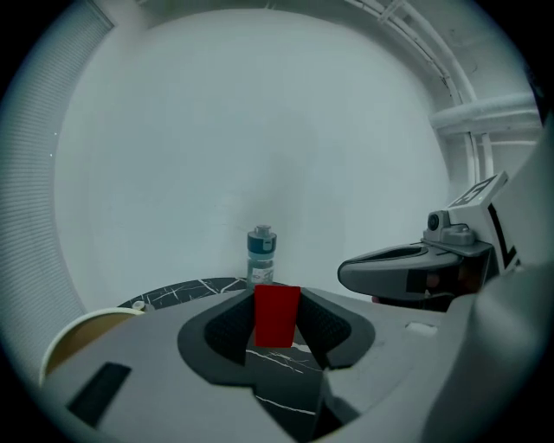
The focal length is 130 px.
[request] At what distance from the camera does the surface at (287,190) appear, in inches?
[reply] 22.3 inches
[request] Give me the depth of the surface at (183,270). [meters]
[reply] 0.554 meters
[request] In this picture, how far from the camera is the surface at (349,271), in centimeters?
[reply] 10.7 centimeters
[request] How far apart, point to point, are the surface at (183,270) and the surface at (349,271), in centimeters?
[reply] 72.4 centimeters
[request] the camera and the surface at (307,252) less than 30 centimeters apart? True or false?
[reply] false
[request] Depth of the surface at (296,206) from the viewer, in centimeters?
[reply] 58.1 centimeters
